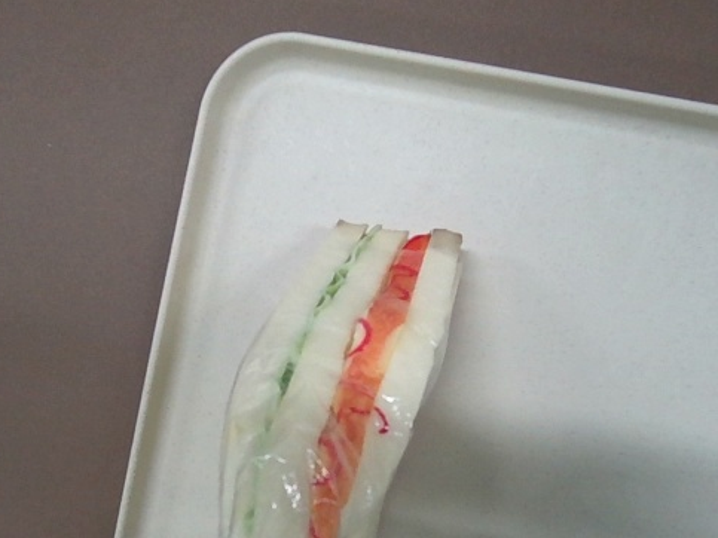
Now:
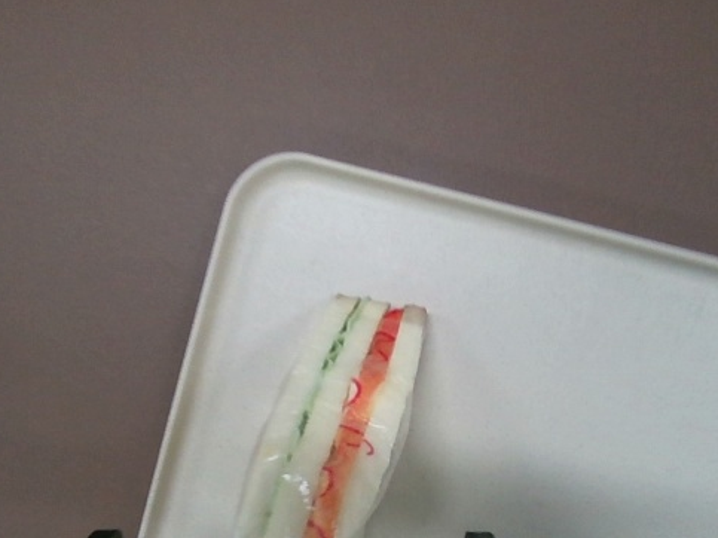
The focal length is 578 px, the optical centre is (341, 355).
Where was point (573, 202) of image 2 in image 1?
[656, 73]
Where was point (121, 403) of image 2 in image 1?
[90, 365]
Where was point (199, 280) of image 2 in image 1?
[176, 208]
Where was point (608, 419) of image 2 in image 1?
[709, 361]
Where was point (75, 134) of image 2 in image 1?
[16, 35]
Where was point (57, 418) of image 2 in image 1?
[18, 386]
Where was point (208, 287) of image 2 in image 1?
[184, 214]
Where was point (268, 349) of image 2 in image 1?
[263, 291]
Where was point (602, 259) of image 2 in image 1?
[698, 147]
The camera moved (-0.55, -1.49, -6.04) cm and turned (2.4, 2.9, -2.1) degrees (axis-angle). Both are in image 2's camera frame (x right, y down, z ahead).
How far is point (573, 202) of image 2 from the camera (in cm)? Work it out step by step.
In image 1: (656, 73)
Lens distortion: small
Without the rotation = (656, 73) rotated by (-2.4, -2.9, 2.1) degrees = (623, 120)
Disparity in y = 120 - 202 = -82 px
Pixels from centre = 120 - 355 = -235 px
Depth = (focal length × move down - pixels from centre × move ahead) / disparity = (578 × (-1.49) - (-235) × (-6.04)) / (-82) = (-861.22 - 1419.4) / (-82) = -2280.62 / (-82) = 27.8 cm
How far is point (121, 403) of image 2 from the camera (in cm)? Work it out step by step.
In image 1: (90, 365)
Lens distortion: small
Without the rotation = (90, 365) rotated by (-2.4, -2.9, 2.1) degrees = (53, 380)
Disparity in x = 53 - 121 = -68 px
Pixels from centre = 53 - 341 = -288 px
Depth = (focal length × move right - pixels from centre × move ahead) / disparity = (578 × (-0.55) - (-288) × (-6.04)) / (-68) = (-317.9 - 1739.52) / (-68) = -2057.42 / (-68) = 30.3 cm
